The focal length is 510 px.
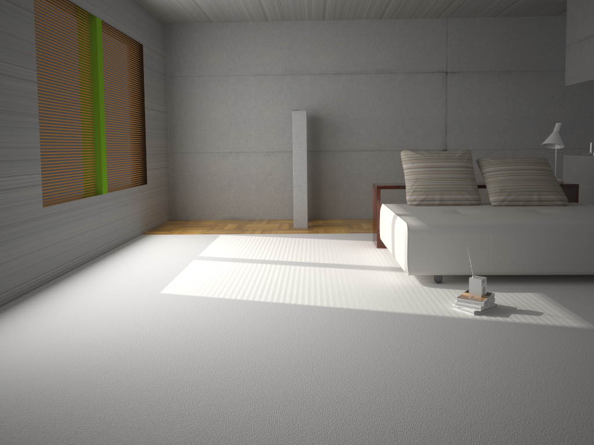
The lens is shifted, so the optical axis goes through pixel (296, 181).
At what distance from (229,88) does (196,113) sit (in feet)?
2.14

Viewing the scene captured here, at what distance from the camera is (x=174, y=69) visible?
26.8 ft

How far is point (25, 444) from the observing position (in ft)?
6.66

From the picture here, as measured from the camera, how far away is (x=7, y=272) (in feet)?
12.8

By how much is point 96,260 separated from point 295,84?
4179mm

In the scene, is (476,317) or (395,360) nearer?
(395,360)

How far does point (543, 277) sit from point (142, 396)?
11.6 feet

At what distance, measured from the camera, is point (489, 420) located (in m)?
2.17

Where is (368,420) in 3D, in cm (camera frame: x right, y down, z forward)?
(30, 102, 218)

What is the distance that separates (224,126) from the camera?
8.21 metres

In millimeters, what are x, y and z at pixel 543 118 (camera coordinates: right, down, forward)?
(3862, -990, 8043)

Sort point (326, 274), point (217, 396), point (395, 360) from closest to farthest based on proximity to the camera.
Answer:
point (217, 396), point (395, 360), point (326, 274)

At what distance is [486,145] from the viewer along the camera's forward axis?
810cm

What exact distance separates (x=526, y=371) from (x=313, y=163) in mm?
5778

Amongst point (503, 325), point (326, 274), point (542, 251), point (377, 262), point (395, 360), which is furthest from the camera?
point (377, 262)

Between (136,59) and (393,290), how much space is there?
4875mm

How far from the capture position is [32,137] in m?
4.26

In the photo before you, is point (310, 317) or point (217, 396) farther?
point (310, 317)

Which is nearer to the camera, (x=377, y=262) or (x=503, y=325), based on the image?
(x=503, y=325)

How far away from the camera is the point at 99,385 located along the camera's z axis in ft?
8.30

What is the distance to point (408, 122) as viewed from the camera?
8.11 m

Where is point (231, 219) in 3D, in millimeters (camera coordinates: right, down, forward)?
(-1057, 612, 8302)

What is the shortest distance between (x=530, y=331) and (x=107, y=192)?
4532 millimetres
